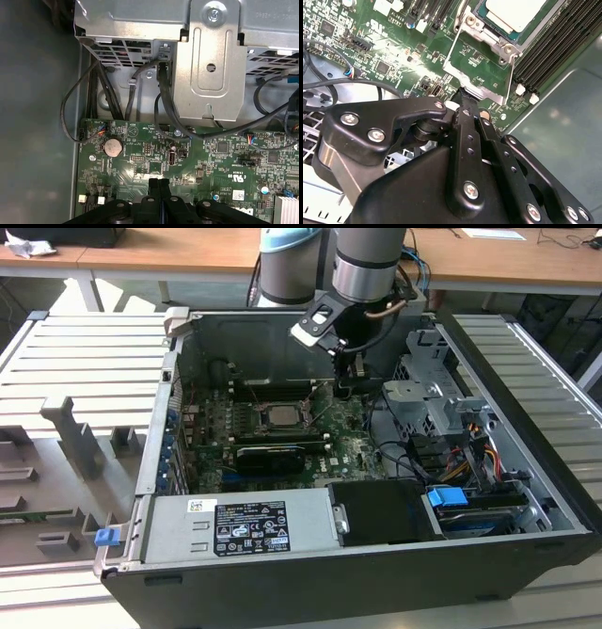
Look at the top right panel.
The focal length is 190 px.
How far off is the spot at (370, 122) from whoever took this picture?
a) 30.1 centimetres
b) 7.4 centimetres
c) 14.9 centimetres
b) 7.4 centimetres
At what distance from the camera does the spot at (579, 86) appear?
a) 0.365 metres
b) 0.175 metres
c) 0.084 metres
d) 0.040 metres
b) 0.175 metres
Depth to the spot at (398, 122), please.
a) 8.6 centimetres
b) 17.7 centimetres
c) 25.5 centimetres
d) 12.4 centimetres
a) 8.6 centimetres
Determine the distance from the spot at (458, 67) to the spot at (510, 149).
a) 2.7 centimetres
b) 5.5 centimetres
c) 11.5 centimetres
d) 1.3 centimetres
c) 11.5 centimetres
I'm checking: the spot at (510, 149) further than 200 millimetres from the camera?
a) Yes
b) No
b) No
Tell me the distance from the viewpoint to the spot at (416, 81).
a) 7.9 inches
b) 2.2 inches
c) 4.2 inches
a) 7.9 inches
